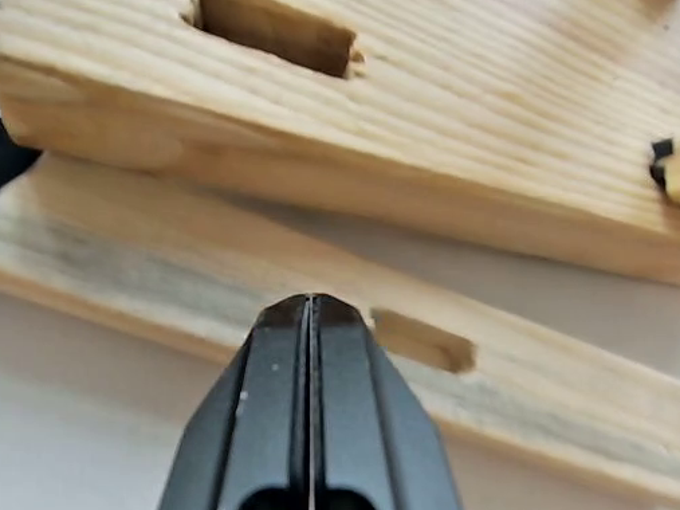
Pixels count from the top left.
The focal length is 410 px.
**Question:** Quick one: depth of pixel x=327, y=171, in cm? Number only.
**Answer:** 10.2

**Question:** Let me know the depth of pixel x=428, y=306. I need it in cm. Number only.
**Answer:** 11.1

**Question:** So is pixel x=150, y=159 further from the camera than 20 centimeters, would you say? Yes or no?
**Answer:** No.

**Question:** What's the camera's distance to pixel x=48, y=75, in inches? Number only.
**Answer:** 3.1

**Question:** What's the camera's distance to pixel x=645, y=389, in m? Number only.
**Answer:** 0.123

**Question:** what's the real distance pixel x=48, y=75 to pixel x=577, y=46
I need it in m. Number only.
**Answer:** 0.147

